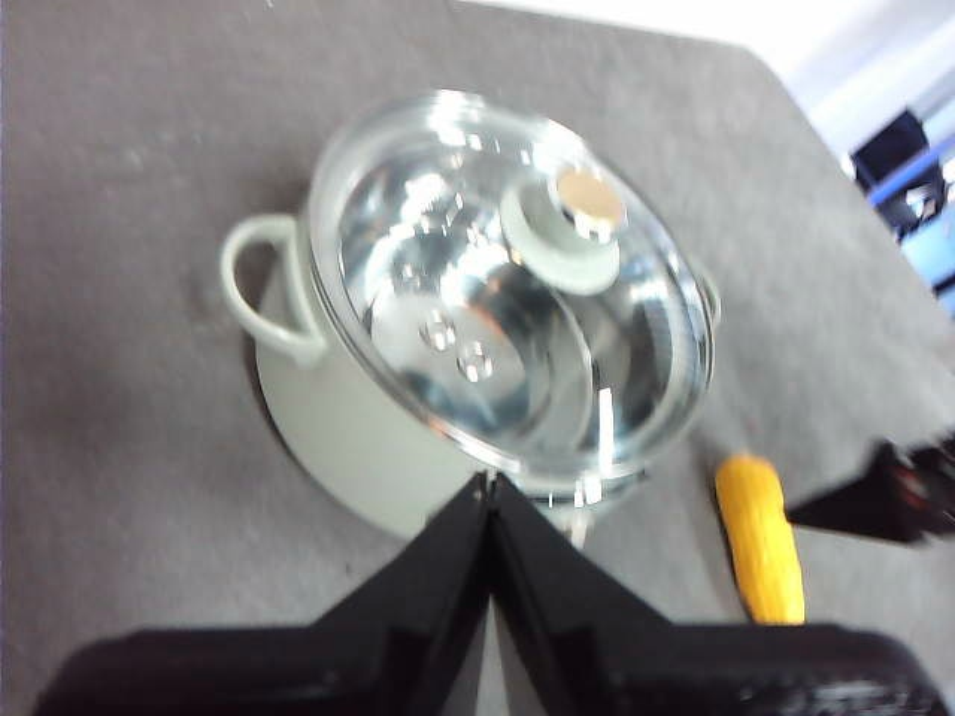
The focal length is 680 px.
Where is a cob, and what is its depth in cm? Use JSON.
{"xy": [758, 534], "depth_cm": 48.7}
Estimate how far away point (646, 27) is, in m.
0.85
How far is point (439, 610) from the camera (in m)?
0.08
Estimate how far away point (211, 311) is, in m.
0.41
